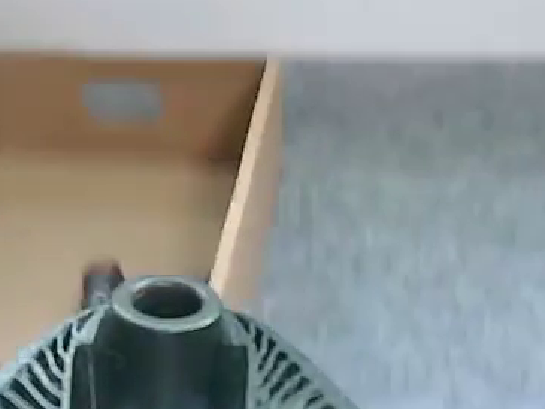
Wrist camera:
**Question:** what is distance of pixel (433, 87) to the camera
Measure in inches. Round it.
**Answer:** about 17 inches

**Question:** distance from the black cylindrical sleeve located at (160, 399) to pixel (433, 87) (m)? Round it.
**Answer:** about 0.36 meters

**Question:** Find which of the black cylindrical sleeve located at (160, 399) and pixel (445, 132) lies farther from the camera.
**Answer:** pixel (445, 132)

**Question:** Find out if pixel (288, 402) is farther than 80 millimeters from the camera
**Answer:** yes

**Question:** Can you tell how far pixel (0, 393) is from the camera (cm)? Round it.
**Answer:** about 10 centimeters

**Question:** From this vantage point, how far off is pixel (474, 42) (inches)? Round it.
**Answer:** about 17 inches

